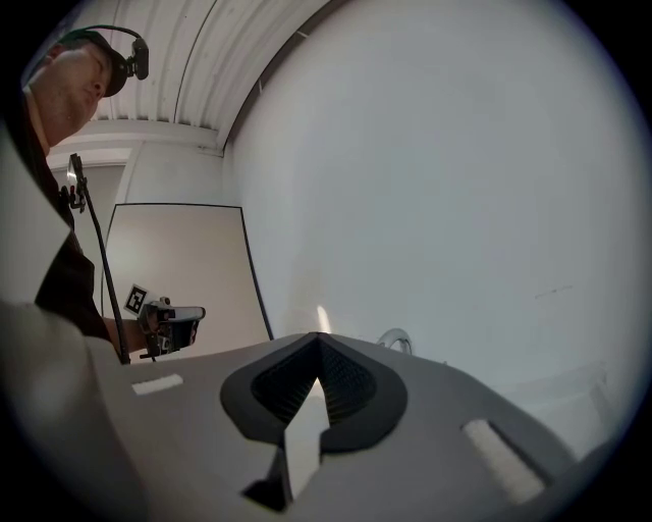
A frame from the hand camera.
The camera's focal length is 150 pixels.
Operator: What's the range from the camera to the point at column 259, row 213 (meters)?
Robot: 0.863 meters
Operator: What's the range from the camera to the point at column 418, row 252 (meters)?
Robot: 0.326 meters
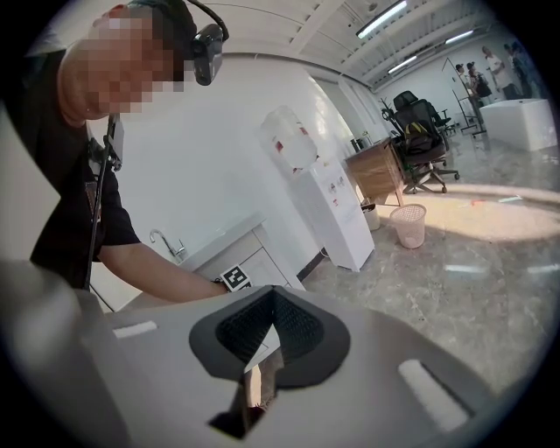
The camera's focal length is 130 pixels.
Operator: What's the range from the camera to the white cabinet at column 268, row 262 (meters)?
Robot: 0.576 meters
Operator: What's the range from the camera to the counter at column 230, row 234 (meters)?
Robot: 0.477 meters
